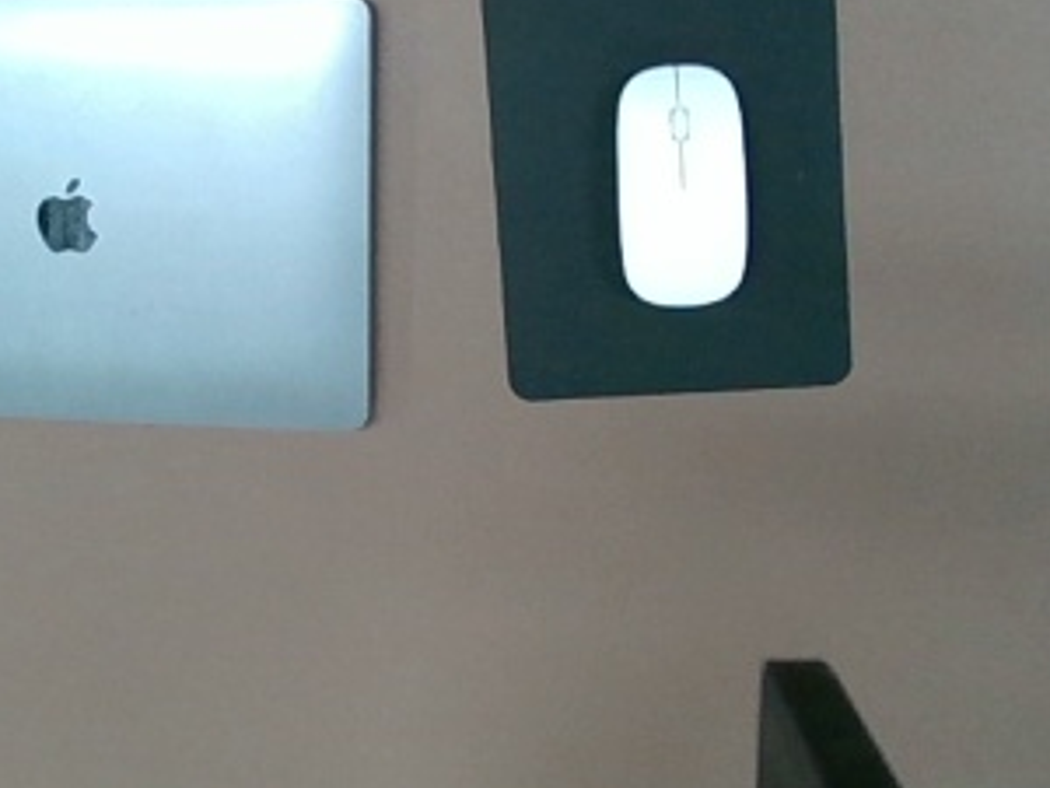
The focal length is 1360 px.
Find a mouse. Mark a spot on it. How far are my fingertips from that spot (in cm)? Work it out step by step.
Where the fingertips would meet: at (359, 731), depth ≈ 16.4 cm
Mouse: at (680, 117), depth ≈ 63.5 cm
Ahead = object depth - fingertip depth = 63.5 - 16.4 = 47.1 cm
Right of the fingertips ≈ 12.0 cm
Down from the fingertips ≈ -10.9 cm
Straight-line distance = √(ahead² + right² + down²) = √(47.1² + 12.0² + (-10.9)²) = 49.8 cm
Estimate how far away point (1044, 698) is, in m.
0.656
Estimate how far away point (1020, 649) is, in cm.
65.4
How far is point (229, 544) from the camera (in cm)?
68.6
